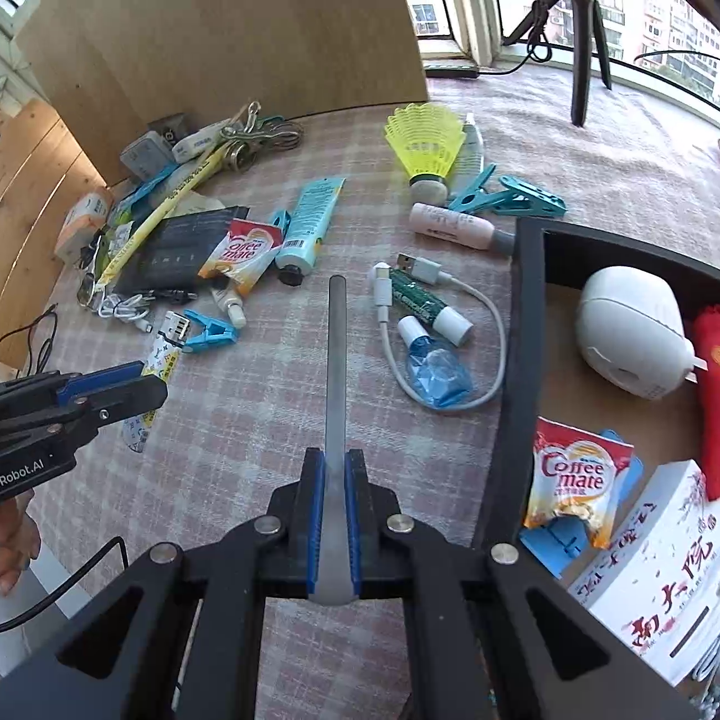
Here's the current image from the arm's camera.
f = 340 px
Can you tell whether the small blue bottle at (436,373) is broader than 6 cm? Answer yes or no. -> no
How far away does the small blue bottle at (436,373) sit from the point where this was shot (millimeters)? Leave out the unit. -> 167
